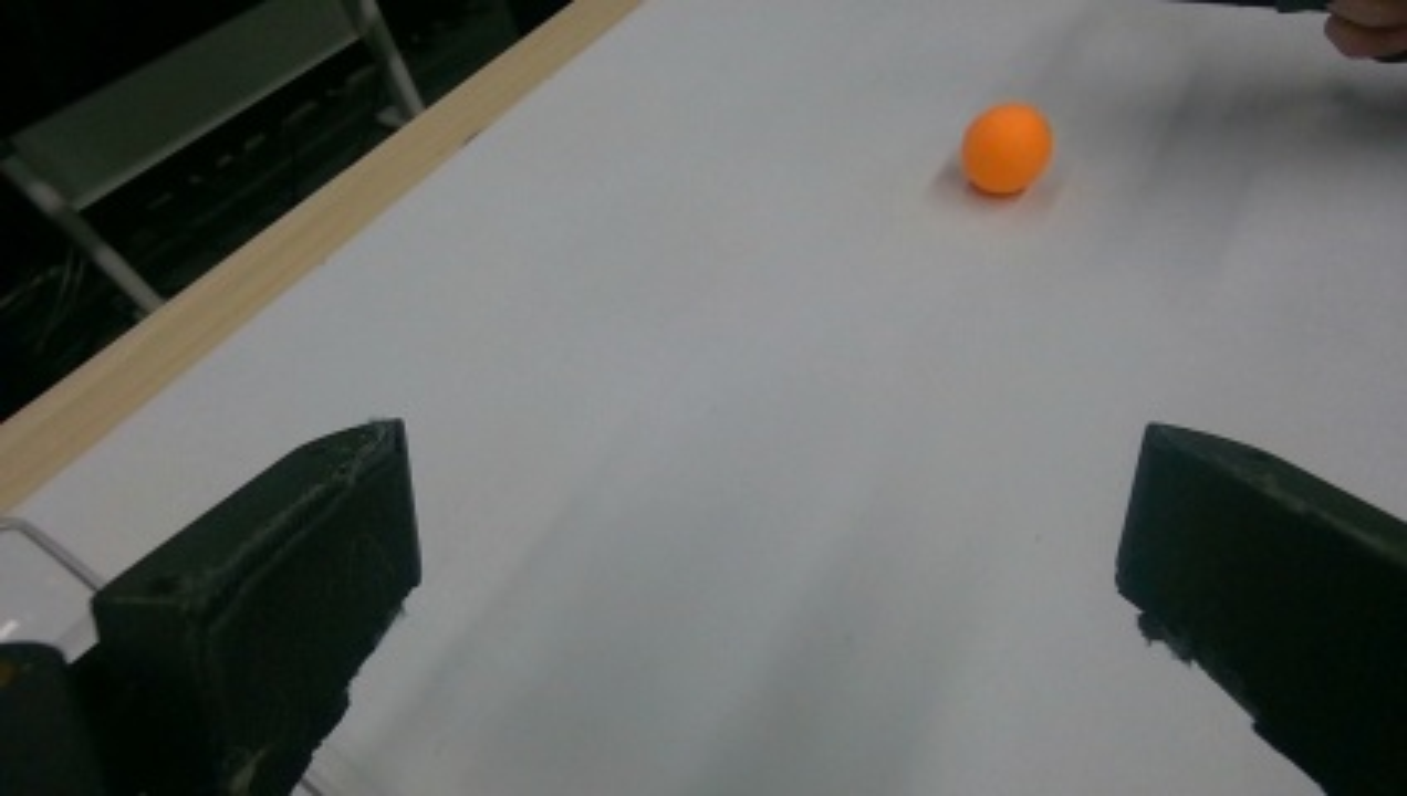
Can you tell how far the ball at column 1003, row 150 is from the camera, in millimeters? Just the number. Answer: 326
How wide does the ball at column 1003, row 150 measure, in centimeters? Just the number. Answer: 3.9
